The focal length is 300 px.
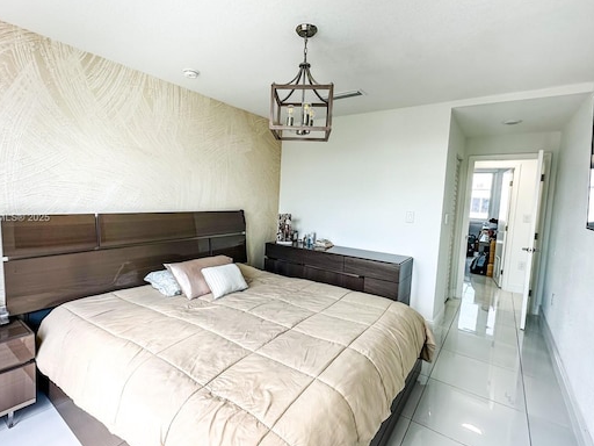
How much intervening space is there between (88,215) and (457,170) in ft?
14.4

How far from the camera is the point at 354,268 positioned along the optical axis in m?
3.33

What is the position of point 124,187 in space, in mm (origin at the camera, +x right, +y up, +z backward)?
(-1553, 320, -2544)

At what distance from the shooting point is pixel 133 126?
8.36ft

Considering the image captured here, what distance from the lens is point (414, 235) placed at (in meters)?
3.46

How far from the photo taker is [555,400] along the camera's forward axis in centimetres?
244

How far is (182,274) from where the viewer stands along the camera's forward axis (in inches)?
94.6

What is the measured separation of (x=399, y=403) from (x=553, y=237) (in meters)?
3.13

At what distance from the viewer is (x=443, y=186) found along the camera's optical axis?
3260mm

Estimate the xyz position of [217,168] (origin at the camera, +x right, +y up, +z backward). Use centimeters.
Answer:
(-94, 63, -340)

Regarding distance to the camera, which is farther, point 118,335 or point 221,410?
point 118,335

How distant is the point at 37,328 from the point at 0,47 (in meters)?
1.91

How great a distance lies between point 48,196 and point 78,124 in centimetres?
60

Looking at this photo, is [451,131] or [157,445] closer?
[157,445]

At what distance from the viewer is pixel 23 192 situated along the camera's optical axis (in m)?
1.94

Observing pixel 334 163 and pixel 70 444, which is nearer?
pixel 70 444

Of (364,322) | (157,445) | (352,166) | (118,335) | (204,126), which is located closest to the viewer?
(157,445)

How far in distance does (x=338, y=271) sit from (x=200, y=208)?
171 centimetres

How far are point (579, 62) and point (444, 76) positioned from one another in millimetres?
847

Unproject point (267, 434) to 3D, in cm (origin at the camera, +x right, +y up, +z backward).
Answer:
(-11, -73, -103)

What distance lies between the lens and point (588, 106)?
9.17ft

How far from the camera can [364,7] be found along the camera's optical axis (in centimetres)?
166

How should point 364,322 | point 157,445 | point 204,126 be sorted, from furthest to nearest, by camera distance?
point 204,126
point 364,322
point 157,445
